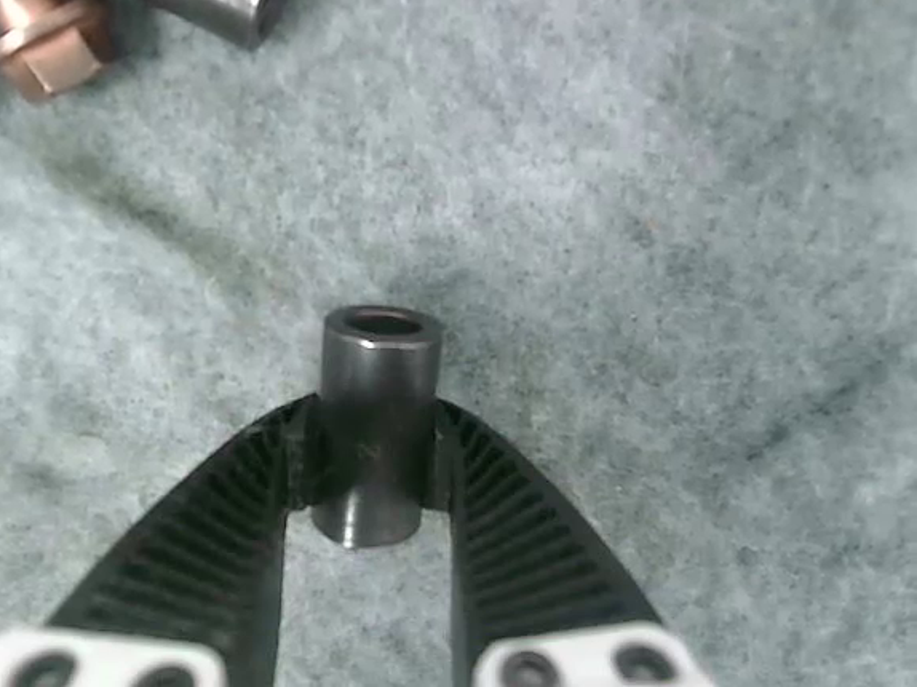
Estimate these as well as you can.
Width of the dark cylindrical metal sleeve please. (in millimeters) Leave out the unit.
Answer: 17
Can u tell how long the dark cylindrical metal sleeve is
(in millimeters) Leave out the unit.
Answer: 39
